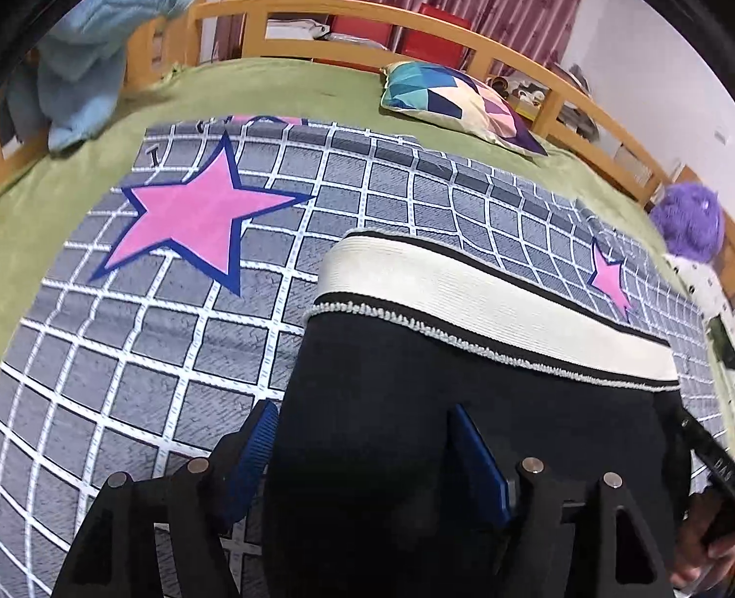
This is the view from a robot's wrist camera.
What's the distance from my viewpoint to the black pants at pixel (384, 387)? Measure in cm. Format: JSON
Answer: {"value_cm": 10}
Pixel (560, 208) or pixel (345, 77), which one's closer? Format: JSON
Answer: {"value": "pixel (560, 208)"}
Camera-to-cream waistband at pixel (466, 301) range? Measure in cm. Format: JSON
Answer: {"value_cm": 11}
